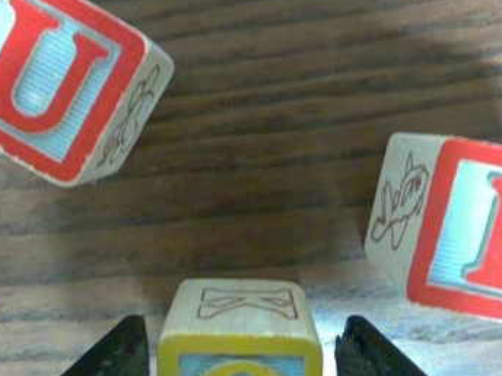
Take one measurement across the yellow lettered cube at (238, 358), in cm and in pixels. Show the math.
Physical span ≈ 2.9 cm
Edge pixels: (158, 358), (321, 358)
Span in the image = 321 − 158 = 163 px
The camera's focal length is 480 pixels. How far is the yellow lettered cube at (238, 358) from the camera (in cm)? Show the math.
Distance from the camera = focal length × physical span / span in the image = 480 × 2.9 / 163 = 8.5 cm
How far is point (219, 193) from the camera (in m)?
0.11
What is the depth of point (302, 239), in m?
0.11
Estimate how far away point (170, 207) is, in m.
0.11
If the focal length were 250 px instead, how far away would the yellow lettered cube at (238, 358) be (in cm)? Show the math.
Distance from the camera = focal length × physical span / span in the image = 250 × 2.9 / 163 = 4.4 cm
